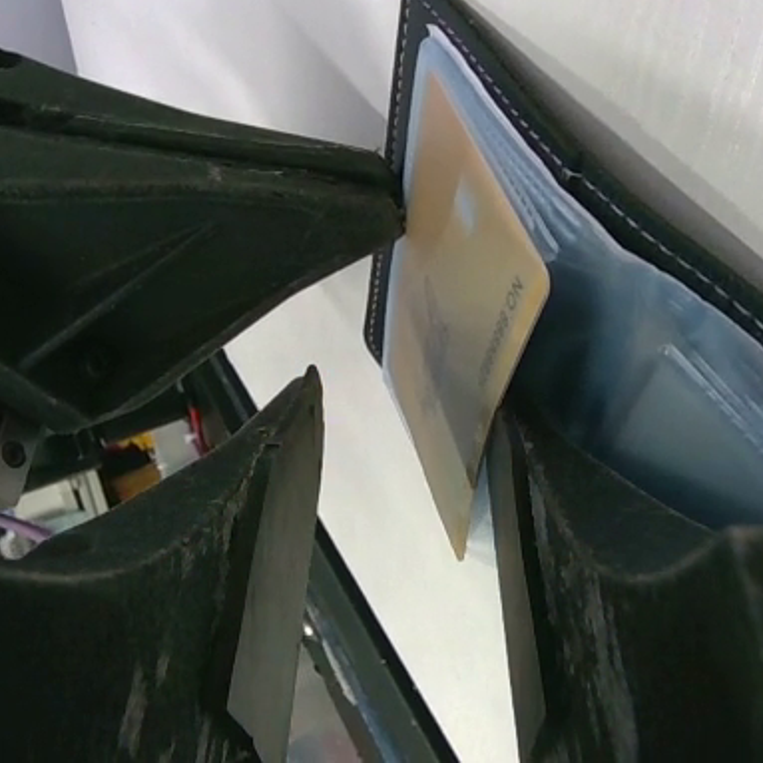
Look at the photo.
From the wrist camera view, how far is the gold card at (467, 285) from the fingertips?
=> 2.6 cm in a straight line.
